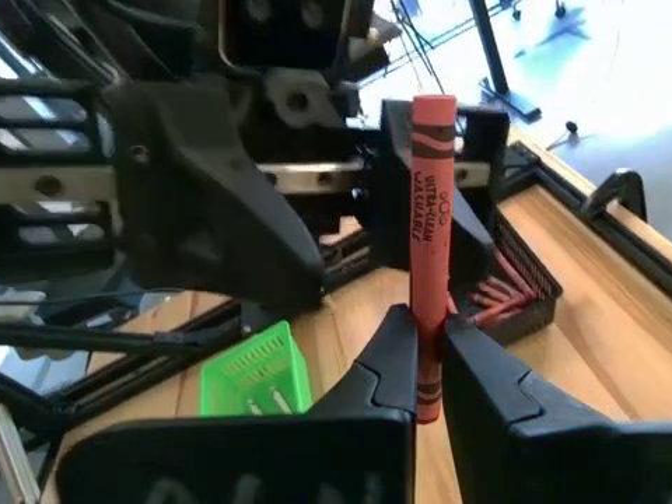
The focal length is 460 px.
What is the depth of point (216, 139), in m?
0.119
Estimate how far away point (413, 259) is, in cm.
9.7
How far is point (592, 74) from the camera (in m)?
2.420
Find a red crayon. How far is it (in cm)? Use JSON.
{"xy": [430, 237], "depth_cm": 9.4}
